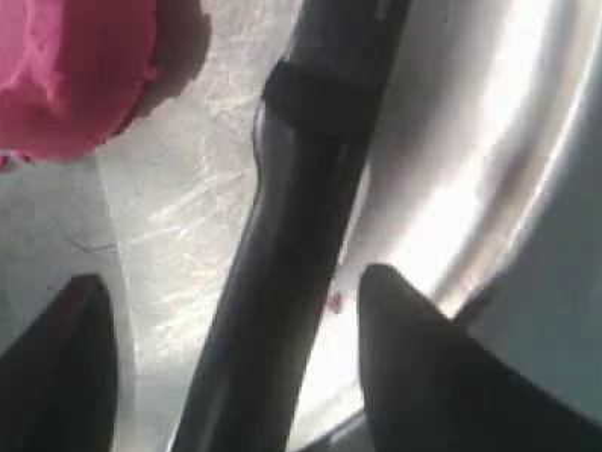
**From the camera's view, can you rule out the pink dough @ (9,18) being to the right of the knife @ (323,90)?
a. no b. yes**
b

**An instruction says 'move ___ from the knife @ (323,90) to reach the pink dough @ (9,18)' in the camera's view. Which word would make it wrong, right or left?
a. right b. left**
a

